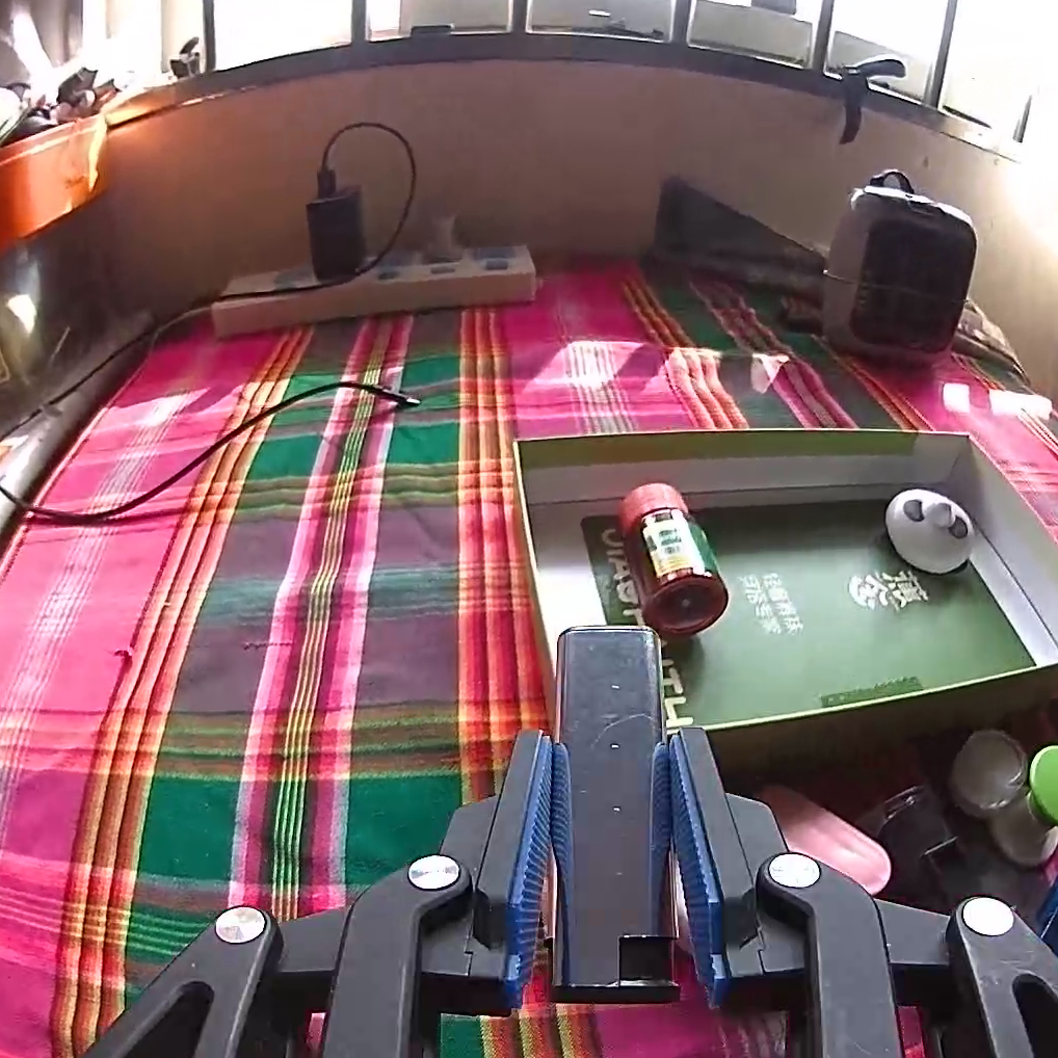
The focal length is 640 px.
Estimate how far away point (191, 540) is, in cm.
25.5
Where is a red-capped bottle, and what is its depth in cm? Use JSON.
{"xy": [671, 560], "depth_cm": 22.1}
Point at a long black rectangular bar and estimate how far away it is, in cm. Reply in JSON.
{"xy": [611, 730], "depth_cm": 12.4}
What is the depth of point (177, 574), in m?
0.24
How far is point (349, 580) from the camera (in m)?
0.24
